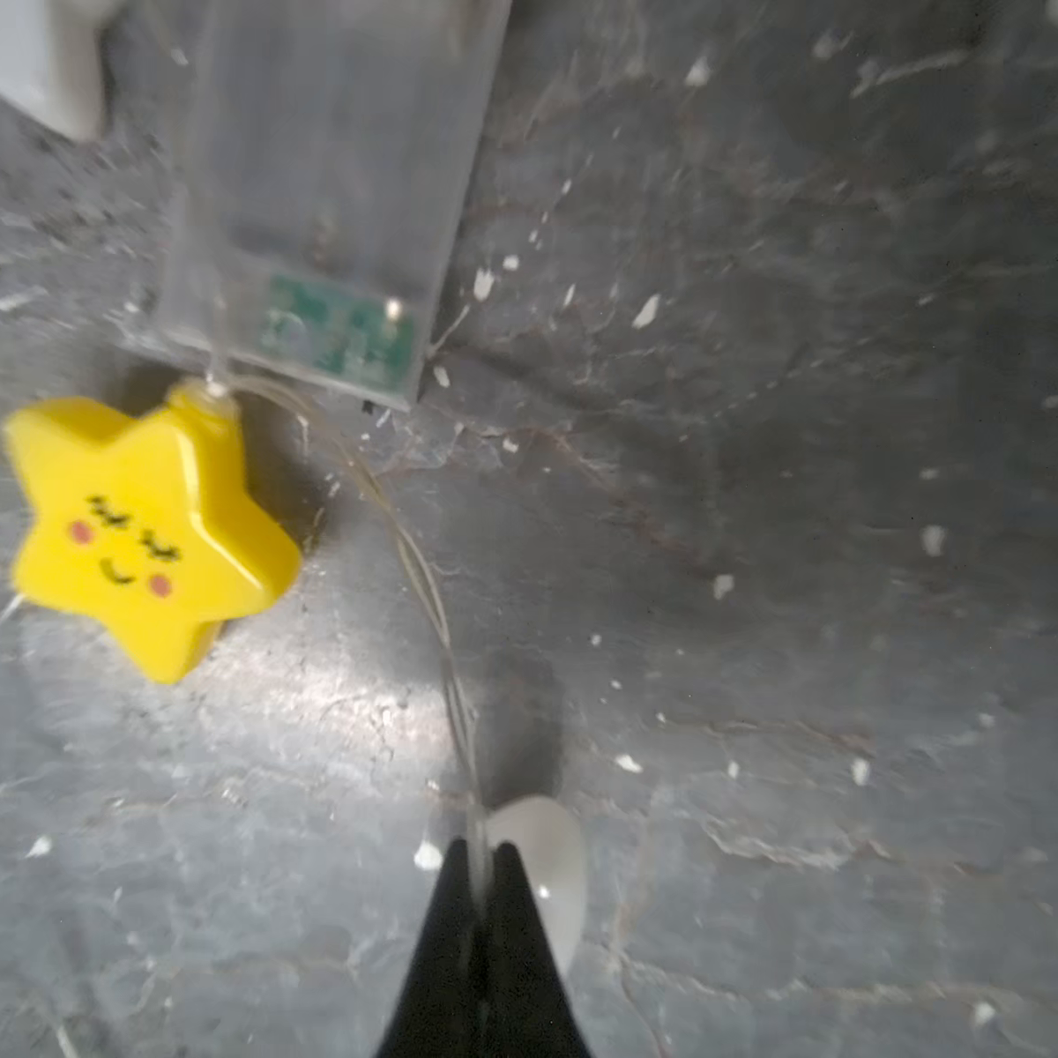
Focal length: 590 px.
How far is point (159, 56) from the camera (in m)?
0.120
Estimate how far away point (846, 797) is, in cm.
15.1
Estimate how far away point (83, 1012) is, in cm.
15.8
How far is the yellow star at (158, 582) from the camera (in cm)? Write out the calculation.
Actual size ≈ 5.3 cm
Edge pixels: (137, 417), (171, 683)
Size in pixels = sqrt((171 - 137)^2 + (683 - 417)^2) = 268 px
Distance from the camera = focal length * actual size / size in pixels = 590 * 5.3 / 268 = 11.7 cm
